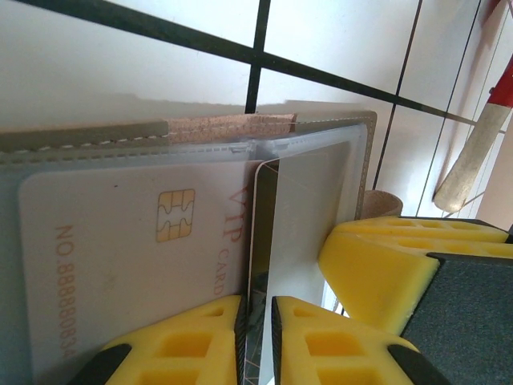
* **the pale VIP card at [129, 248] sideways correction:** left: 1 inch
